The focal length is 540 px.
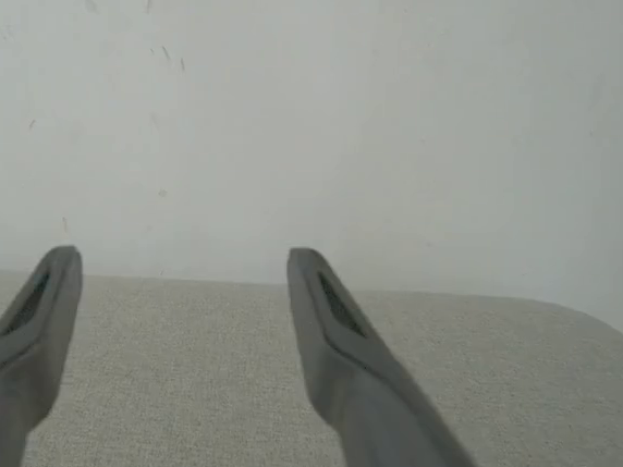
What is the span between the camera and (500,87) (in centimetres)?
59.9

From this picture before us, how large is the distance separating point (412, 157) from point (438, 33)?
132mm

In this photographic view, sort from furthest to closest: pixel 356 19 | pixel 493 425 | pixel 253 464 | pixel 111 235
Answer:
pixel 111 235
pixel 356 19
pixel 493 425
pixel 253 464

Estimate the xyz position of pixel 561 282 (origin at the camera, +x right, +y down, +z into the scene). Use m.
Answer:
(0.285, 0.055, 0.712)

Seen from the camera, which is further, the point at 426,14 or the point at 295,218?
the point at 295,218

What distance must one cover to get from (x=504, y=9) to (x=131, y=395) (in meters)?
0.50

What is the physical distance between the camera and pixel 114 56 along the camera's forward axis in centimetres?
53.9

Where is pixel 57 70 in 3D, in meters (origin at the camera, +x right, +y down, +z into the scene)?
(-0.275, -0.179, 0.538)

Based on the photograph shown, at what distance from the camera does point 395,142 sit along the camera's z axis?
615mm

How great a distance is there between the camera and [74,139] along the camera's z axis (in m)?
0.57

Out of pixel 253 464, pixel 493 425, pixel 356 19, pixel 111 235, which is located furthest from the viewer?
pixel 111 235

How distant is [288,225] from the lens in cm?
64.8

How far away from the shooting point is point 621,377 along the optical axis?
0.48 meters

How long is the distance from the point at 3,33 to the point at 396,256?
1.695 ft

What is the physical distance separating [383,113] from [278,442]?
379 mm

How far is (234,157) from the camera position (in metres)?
0.60

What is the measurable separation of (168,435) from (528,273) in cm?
51.4

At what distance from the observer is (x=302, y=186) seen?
627 millimetres

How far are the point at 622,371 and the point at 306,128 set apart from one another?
1.145 ft

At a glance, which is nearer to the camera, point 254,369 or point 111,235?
point 254,369

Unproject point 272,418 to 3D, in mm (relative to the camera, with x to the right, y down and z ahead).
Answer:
(-25, 116, 349)

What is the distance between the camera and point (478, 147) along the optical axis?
0.63 metres

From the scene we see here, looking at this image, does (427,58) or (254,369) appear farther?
(427,58)
